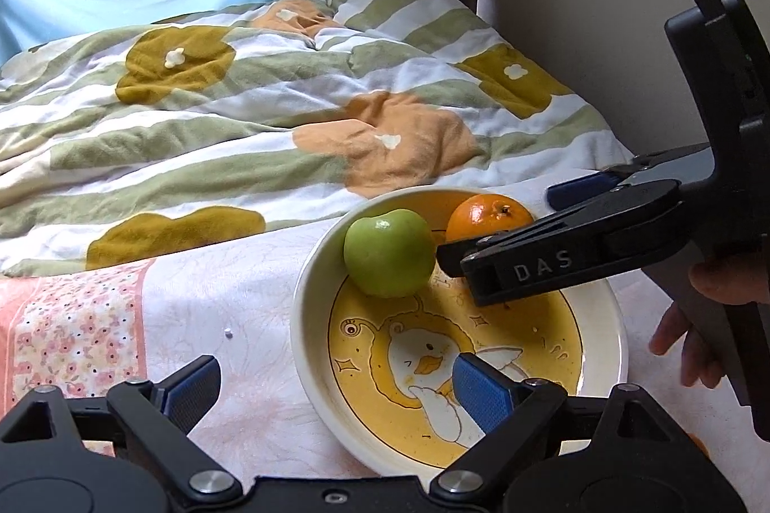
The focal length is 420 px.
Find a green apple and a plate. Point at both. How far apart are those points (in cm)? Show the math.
Green apple: pixel (388, 251), depth ≈ 23.1 cm
Plate: pixel (394, 410), depth ≈ 21.9 cm
Difference in the image plane ≈ 8.6 cm
Depth difference = 23.1 - 21.9 = 1.2 cm
Distance = √(difference in the image plane² + depth difference²) = √(8.6² + 1.2²) = 8.7 cm
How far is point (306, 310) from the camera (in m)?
0.226
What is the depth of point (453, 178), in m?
0.611
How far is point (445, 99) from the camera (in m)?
0.679
